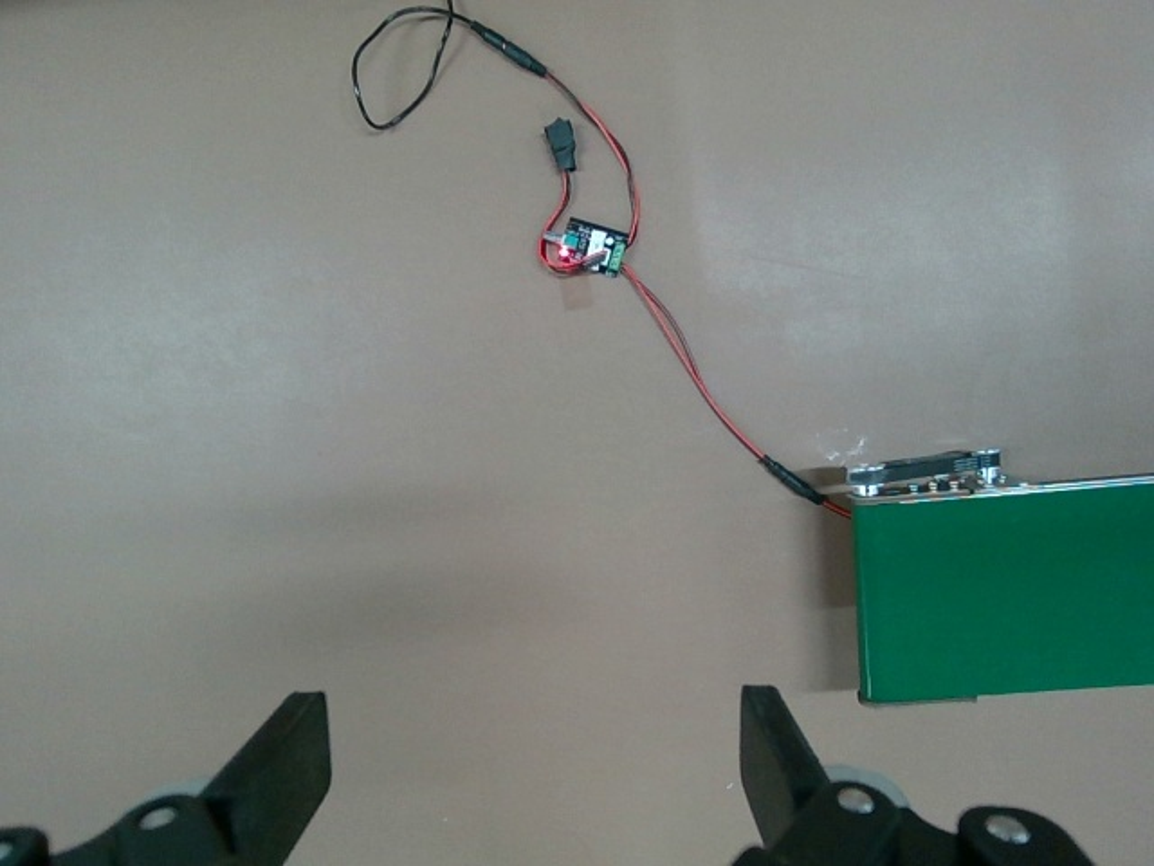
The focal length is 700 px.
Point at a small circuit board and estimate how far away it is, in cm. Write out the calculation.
Position in the image: (586, 239)
Endpoints: (562, 239), (623, 256)
Apparent span = √((623 - 562)² + (256 - 239)²) = 63 px
Physical span ≈ 5.0 cm
Depth = focal length × physical span / apparent span = 700 × 5.0 / 63 = 55.6 cm
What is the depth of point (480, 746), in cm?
60.6
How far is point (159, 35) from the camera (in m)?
0.558
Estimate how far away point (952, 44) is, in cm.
53.2
